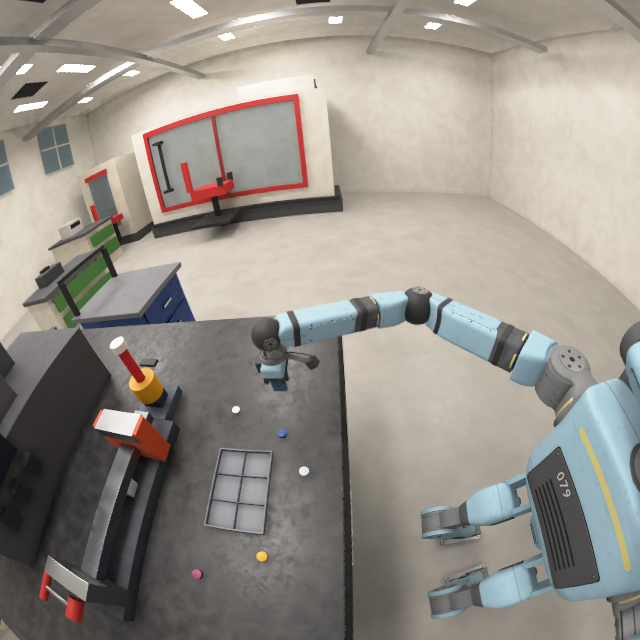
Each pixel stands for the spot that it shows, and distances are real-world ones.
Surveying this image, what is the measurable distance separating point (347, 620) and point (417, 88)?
8051 mm

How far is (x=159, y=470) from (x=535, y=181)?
7.149m

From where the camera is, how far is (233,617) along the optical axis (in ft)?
1.140

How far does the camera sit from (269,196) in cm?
522.8

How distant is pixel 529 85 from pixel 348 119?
4.429 m

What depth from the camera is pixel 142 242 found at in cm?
561.7

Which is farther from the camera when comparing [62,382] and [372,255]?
[372,255]

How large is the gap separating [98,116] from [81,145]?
995 millimetres

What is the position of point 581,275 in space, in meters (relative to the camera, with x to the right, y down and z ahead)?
(4.036, -0.687, 2.924)

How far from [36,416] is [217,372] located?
73.0 centimetres

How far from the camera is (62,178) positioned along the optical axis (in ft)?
14.640

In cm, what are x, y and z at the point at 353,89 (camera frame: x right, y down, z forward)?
(79.0, -543.8, 497.9)

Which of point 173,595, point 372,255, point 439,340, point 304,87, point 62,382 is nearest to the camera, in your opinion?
point 173,595

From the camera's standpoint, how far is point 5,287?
318.4 centimetres

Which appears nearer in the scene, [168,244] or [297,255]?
[297,255]

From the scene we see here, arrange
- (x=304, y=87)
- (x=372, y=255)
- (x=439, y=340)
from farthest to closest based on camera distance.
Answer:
(x=304, y=87)
(x=372, y=255)
(x=439, y=340)

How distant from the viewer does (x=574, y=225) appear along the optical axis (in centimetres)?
340.4

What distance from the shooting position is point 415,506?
1245 mm

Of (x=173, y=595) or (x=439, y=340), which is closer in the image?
(x=173, y=595)

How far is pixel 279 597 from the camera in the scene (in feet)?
1.307

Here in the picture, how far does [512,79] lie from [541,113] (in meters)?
1.404

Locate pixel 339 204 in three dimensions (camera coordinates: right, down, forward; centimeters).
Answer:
(38.9, -230.3, 523.4)

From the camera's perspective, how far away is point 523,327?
2.250m
